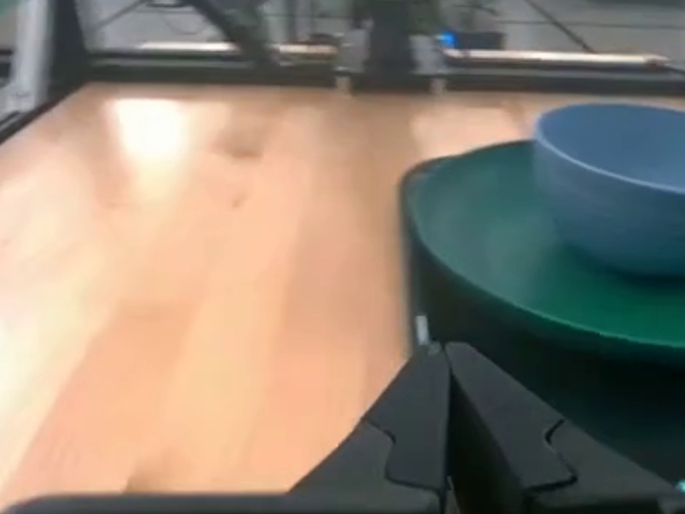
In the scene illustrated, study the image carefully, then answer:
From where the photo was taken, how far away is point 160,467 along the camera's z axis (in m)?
0.24

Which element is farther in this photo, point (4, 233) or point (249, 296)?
point (4, 233)

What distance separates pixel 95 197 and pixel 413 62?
0.38m

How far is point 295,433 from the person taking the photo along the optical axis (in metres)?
0.26

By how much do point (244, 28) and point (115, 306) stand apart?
1.411ft

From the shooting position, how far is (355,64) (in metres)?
0.68

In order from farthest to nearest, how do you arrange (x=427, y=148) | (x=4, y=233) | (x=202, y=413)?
(x=427, y=148) → (x=4, y=233) → (x=202, y=413)

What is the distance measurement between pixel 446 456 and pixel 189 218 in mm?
385

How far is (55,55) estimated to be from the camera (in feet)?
2.22

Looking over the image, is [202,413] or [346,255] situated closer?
[202,413]

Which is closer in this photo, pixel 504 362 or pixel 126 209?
pixel 504 362

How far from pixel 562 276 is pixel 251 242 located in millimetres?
200

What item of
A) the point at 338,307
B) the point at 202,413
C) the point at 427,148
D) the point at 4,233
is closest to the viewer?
the point at 202,413

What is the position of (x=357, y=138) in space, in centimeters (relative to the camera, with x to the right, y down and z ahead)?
(1.5, -10.9, 55.7)

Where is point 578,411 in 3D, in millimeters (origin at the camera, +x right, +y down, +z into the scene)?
(107, 70, 257)

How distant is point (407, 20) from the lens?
665 millimetres

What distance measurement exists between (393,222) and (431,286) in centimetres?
9.8

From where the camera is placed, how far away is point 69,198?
1.504 ft

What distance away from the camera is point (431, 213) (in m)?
0.37

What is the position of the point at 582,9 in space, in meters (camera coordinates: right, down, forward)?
(1.821, -1.872, 4.389)

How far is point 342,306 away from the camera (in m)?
0.34

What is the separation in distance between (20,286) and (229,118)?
29.8cm

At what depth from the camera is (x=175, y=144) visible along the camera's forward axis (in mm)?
548
